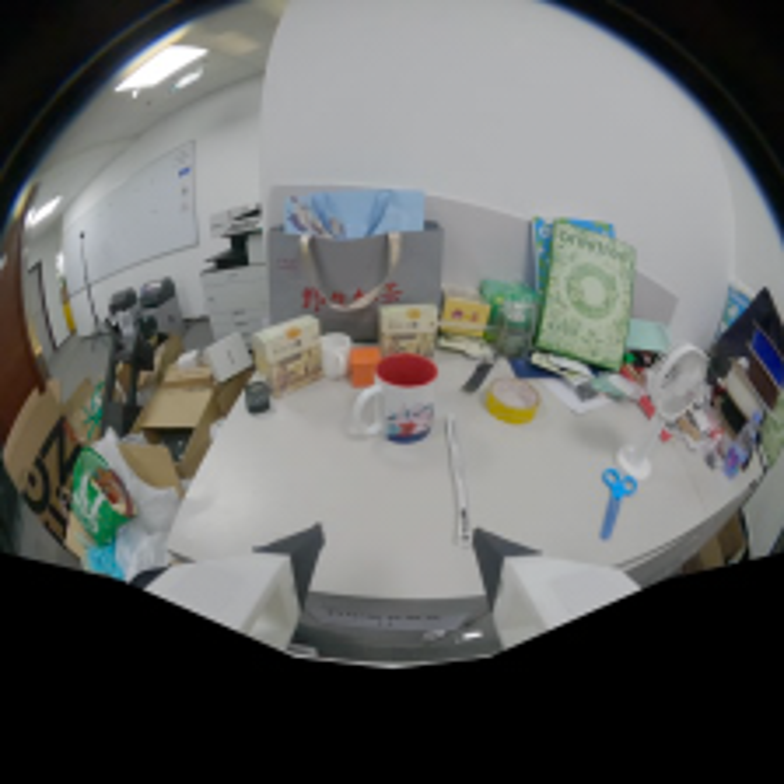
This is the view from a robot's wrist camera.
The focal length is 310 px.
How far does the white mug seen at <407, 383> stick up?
About 3.5 inches.

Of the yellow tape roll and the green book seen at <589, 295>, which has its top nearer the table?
The yellow tape roll.

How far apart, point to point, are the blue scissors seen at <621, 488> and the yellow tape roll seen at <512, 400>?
About 9.1 inches.

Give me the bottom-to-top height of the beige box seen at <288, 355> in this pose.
About 4.3 inches.

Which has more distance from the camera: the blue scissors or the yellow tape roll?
The yellow tape roll.

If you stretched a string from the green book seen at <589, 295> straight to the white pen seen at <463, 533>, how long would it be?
About 20.7 inches.

